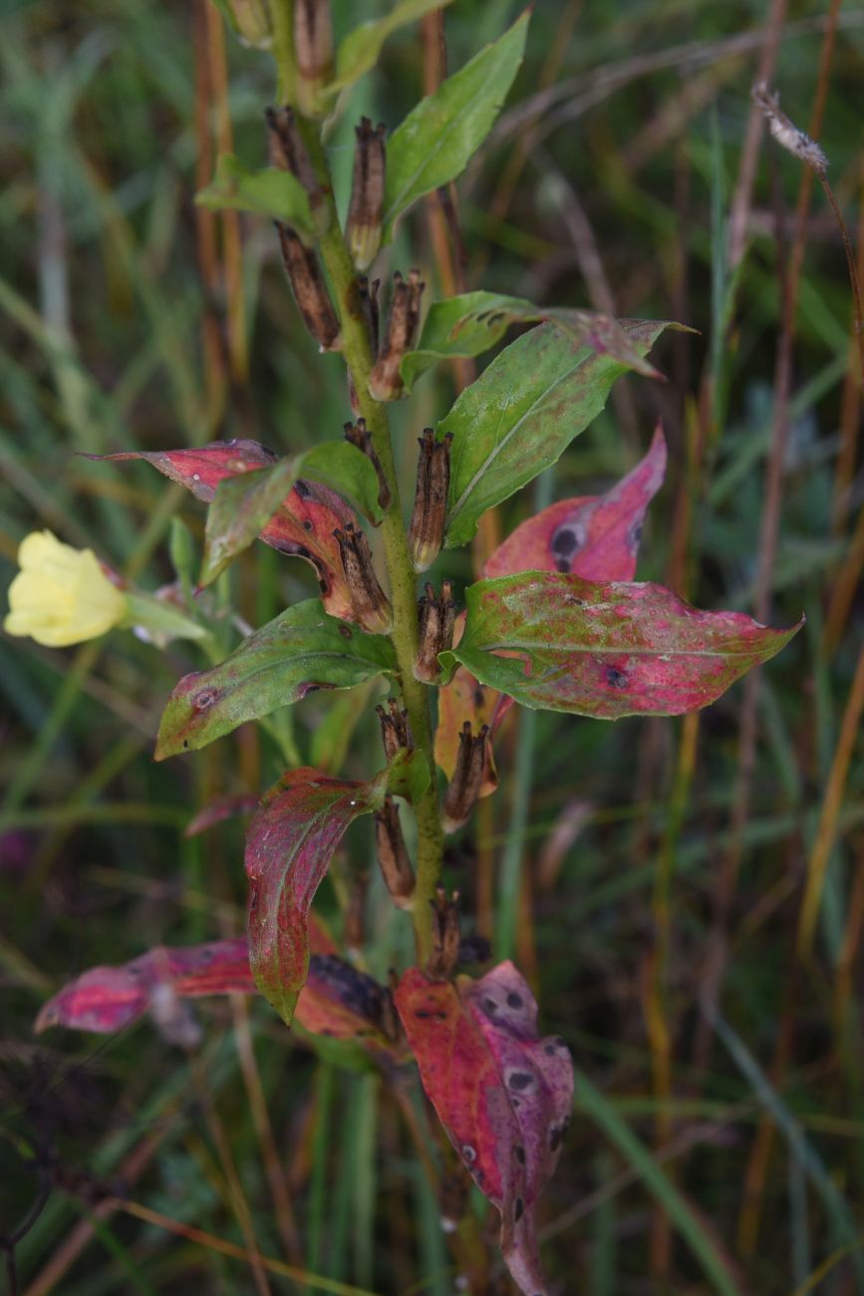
Let me check the distance from the leaf with dark spots at pixel (605, 644) to the plant stem at pixel (389, 539). Tell me briefly.
Approximately 4.2 cm.

Can you estimate how long the dried seed capsule at pixel (367, 193) is? Tell me briefly.
Maybe 2.4 cm.

Measure the dried seed capsule at pixel (367, 193) to the red leaf at pixel (218, 975), straight line. Tell me briefly.
15.7 cm or so.

Jaw opening for the leaf with dark spots at pixel (605, 644)? Tell me briefly.
I'd put it at 2.3 cm.

